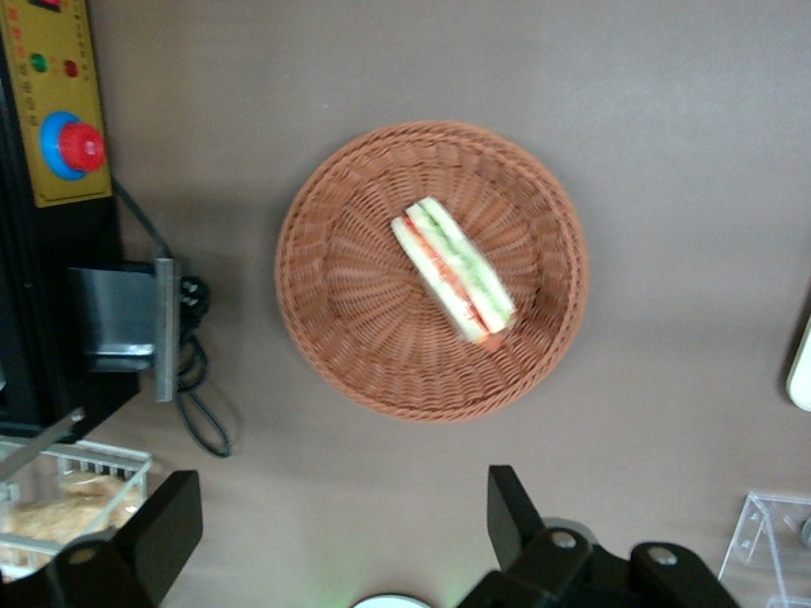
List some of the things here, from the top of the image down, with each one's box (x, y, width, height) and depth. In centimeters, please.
1. brown wicker basket: [276, 122, 312, 300]; 51.9 cm
2. sandwich: [392, 198, 124, 149]; 40.5 cm
3. white plastic basket: [0, 438, 152, 141]; 52.9 cm
4. clear plastic container: [0, 441, 152, 138]; 60.8 cm
5. clear plastic container: [720, 493, 91, 115]; 60.1 cm

